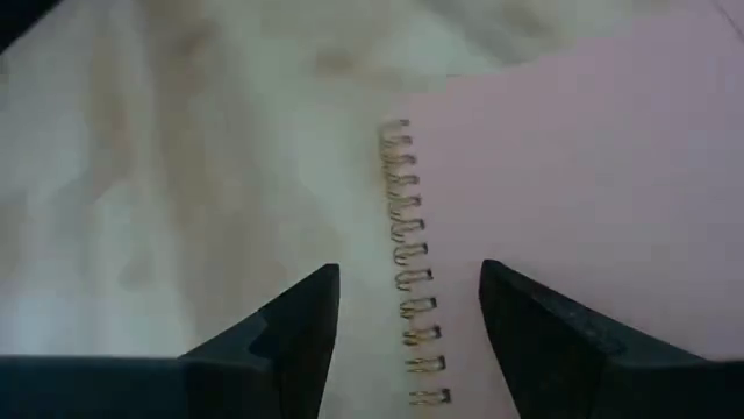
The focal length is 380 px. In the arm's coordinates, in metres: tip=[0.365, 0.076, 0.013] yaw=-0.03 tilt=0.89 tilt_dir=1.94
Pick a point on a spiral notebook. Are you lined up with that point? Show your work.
Spiral notebook: pixel (564, 163)
Going straight down, the gripper lands at: (432, 290)
Error right in the picture ≈ 0.047 m
Error up in the picture ≈ 0.038 m
Picture right, in the arm's axes = (cos(yaw), sin(yaw)) = (cos(-0.03), sin(-0.03)) = (1.000, -0.030)
Picture up, in the arm's axes = (-sin(yaw), cos(yaw)) = (0.030, 1.000)
Move = error right · picture right + error up · picture up = 0.047 · (1.000, -0.030) + 0.038 · (0.030, 1.000) = (0.048, 0.037) m
Goal = tip + move = (0.365, 0.076) + (0.048, 0.037) = (0.413, 0.113) m
Length of the move = √(0.048² + 0.037²) = 0.061 m
Lined up (within 0.02 m)? 0.061 ≥ 0.02, so no
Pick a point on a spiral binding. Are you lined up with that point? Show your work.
Spiral binding: pixel (396, 141)
Going straight down, the gripper lands at: (432, 290)
Error right in the picture ≈ -0.012 m
Error up in the picture ≈ 0.063 m
Picture right, in the arm's axes = (cos(yaw), sin(yaw)) = (cos(-0.03), sin(-0.03)) = (1.000, -0.030)
Picture up, in the arm's axes = (-sin(yaw), cos(yaw)) = (0.030, 1.000)
Move = error right · picture right + error up · picture up = -0.012 · (1.000, -0.030) + 0.063 · (0.030, 1.000) = (-0.010, 0.063) m
Goal = tip + move = (0.365, 0.076) + (-0.010, 0.063) = (0.355, 0.139) m
Length of the move = √((-0.010)² + 0.063²) = 0.064 m
Lined up (within 0.02 m)? 0.064 ≥ 0.02, so no
